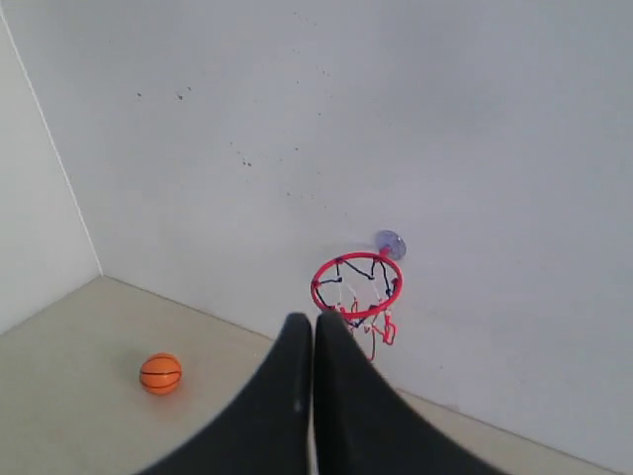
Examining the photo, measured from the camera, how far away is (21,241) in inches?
38.01

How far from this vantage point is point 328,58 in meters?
0.530

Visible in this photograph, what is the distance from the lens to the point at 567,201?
1.473 ft

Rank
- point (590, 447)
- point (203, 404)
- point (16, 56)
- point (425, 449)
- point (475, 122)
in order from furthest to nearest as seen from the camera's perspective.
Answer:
point (16, 56) > point (203, 404) > point (590, 447) > point (475, 122) > point (425, 449)

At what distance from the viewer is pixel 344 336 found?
10.2cm

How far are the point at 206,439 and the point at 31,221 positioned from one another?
3.480 ft

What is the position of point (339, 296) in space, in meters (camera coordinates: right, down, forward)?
(0.033, 0.105, 0.641)

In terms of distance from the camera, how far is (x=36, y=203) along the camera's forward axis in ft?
3.202

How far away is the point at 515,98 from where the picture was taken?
1.433 feet

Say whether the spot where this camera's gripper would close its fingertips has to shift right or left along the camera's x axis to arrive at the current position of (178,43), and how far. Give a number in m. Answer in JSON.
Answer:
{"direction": "left", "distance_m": 0.181}

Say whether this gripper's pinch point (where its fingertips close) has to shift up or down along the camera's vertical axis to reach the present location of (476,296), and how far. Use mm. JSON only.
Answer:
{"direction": "down", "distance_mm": 58}

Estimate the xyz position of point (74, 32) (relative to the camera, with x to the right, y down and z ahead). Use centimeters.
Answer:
(-38.0, -29.2, 77.9)

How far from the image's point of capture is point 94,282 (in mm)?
1098

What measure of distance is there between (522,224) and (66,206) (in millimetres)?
907

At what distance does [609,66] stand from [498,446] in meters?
0.449

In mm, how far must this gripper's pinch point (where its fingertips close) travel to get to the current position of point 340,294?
524

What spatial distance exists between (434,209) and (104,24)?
556 millimetres

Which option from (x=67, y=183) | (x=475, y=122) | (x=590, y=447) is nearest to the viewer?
(x=475, y=122)

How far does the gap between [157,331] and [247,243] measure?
0.286 metres

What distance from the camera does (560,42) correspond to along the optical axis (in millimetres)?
397

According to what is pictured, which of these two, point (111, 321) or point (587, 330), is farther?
point (111, 321)

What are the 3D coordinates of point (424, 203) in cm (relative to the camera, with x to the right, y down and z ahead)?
(12.2, -1.5, 53.9)

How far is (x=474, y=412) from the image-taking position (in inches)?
24.90

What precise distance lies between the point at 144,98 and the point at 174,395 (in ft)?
1.494

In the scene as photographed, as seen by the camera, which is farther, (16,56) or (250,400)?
(16,56)

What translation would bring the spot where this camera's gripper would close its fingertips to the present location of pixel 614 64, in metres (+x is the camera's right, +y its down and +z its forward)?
(0.234, -0.150, 0.262)

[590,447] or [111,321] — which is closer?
[590,447]
